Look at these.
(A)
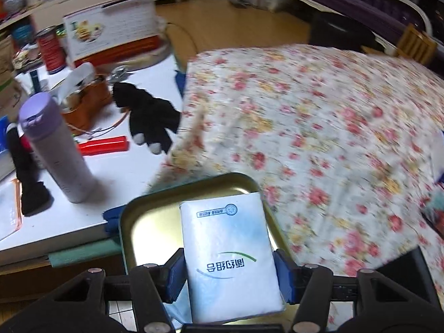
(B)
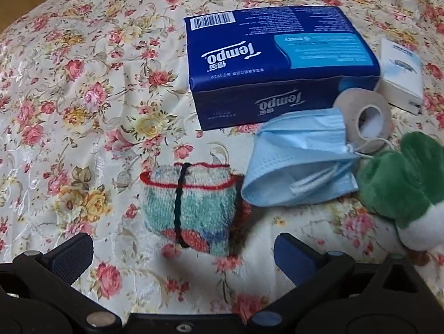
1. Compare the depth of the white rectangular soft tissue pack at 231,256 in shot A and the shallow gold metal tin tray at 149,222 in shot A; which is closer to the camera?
white rectangular soft tissue pack
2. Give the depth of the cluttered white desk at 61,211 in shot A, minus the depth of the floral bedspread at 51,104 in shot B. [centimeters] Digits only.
8.3
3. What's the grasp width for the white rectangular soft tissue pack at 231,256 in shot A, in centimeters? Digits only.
4.5
